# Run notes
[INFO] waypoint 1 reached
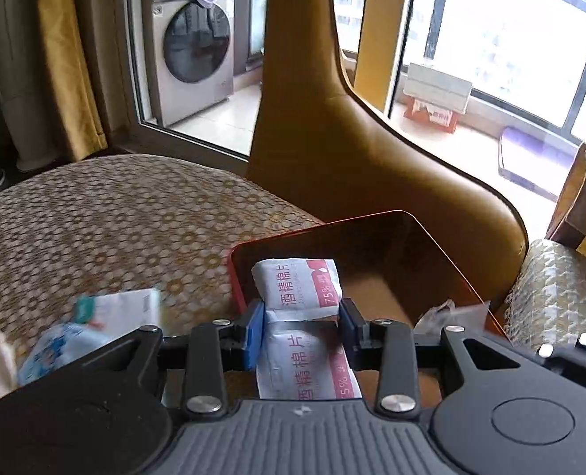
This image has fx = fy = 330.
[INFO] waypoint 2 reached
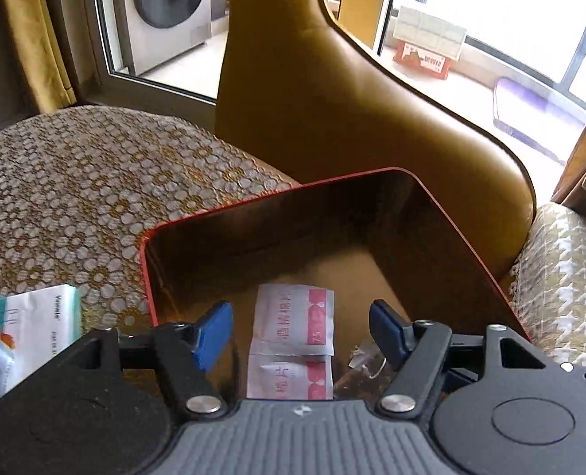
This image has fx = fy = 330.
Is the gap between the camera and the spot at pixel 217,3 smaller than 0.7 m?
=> no
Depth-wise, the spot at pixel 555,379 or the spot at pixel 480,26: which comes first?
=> Closer: the spot at pixel 555,379
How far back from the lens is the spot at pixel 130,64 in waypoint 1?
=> That's 1.118 m.
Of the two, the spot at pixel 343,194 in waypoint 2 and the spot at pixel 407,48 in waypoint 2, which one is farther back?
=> The spot at pixel 407,48 in waypoint 2 is further away.
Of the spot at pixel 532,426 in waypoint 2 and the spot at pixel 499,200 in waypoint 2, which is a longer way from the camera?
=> That would be the spot at pixel 499,200 in waypoint 2.
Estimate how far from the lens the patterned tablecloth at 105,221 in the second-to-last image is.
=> I'd estimate 0.360 m.
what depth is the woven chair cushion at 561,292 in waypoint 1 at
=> About 0.376 m.
